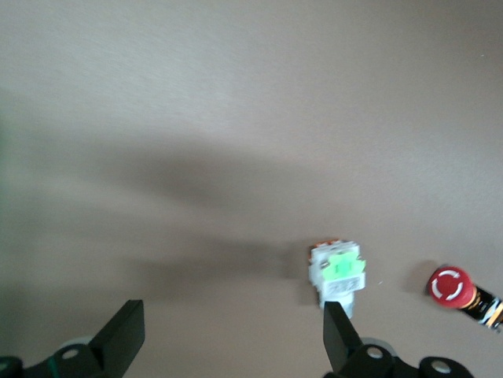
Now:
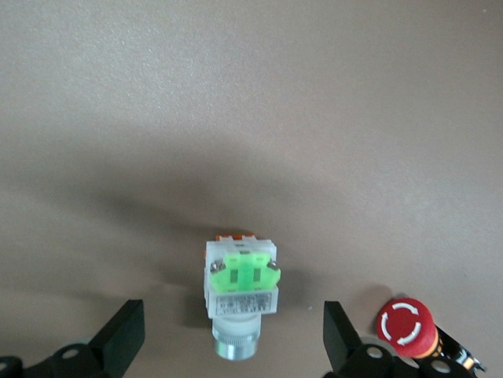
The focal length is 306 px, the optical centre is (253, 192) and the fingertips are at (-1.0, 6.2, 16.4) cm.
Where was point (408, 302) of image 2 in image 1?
[450, 269]
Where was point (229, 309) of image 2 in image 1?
[336, 290]
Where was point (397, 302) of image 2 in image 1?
[442, 271]
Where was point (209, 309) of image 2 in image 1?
[322, 290]
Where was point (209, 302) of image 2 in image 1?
[321, 285]
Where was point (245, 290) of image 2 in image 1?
[344, 277]
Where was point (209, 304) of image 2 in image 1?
[321, 287]
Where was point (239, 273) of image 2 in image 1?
[340, 266]
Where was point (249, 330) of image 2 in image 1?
[347, 301]
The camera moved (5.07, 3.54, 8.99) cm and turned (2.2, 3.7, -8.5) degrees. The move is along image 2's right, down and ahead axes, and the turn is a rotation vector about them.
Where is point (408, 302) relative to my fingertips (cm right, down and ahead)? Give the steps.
In image 1: (450, 269)
Lens distortion: small
With the camera's turn undone = (450, 269) rotated by (-2.2, -3.7, 8.5) degrees = (412, 305)
Shift in x = 412 - 408 = 4 px, too small to triangulate
Depth by eye ~ 22.2 cm
Right of the camera = (x - centre x) * depth / focal length = (408 - 253) * 22.2 / 306 = 11.2 cm
Down from the camera = (y - centre y) * depth / focal length = (302 - 192) * 22.2 / 306 = 8.0 cm
From the fingertips = (right, down, depth) - fingertips = (11.2, 8.0, 22.2) - (-1.0, 6.2, 16.4) = (12.2, 1.8, 5.8) cm
Between the fingers? no
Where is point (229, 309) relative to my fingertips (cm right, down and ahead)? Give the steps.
In image 1: (336, 290)
Lens distortion: small
With the camera's turn undone = (336, 290) rotated by (-2.2, -3.7, 8.5) degrees = (300, 311)
Shift in x = 300 - 229 = 71 px
Pixels from centre = 300 - 253 = 47 px
Depth = (focal length * move right - pixels from centre * move ahead) / shift = (306 * 5.07 - 47 * 8.99) / 71 = (1551.42 - 422.53) / 71 = 1128.89 / 71 = 15.9 cm
Right of the camera = (x - centre x) * depth / focal length = (229 - 253) * 15.9 / 306 = -1.2 cm
Down from the camera = (y - centre y) * depth / focal length = (309 - 192) * 15.9 / 306 = 6.1 cm
From the fingertips = (right, down, depth) - fingertips = (-1.2, 6.1, 15.9) - (-1.0, 6.2, 16.4) = (-0.2, -0.1, -0.5) cm
Between the fingers? yes
